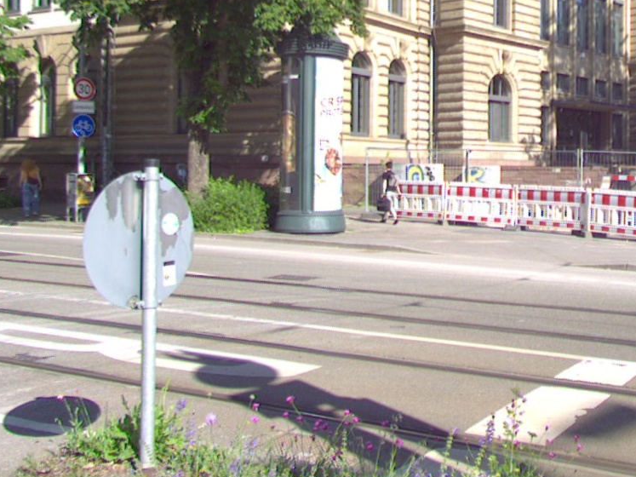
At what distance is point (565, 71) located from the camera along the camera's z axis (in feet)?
128

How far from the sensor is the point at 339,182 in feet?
65.6

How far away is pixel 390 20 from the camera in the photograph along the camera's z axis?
31321 mm

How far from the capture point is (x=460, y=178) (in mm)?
26801

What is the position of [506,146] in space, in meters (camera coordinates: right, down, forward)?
(7.93, -3.74, 34.96)

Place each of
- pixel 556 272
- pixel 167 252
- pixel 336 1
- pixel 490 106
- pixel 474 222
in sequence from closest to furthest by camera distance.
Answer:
pixel 556 272 → pixel 167 252 → pixel 336 1 → pixel 474 222 → pixel 490 106

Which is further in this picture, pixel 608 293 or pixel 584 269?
pixel 584 269

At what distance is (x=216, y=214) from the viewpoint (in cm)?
2047

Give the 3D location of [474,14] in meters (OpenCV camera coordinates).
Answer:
(6.29, -8.79, 33.21)

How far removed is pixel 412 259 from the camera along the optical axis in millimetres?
15425

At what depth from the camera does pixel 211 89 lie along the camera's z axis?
67.9 feet

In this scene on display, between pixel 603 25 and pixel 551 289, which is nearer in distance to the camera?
pixel 551 289

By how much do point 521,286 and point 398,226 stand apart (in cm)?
1158

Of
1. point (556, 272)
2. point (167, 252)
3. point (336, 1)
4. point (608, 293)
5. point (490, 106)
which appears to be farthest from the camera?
point (490, 106)

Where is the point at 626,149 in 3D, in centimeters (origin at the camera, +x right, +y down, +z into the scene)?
(1628, -444, 4293)

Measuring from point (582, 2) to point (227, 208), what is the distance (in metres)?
27.4

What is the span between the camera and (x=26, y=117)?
35.0 meters

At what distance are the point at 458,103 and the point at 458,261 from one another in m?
19.3

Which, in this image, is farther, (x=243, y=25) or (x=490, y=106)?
(x=490, y=106)

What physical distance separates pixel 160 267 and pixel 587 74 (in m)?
32.1

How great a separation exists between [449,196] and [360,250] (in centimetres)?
1041

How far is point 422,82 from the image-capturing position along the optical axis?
33.7 m

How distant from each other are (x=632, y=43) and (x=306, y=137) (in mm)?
29596
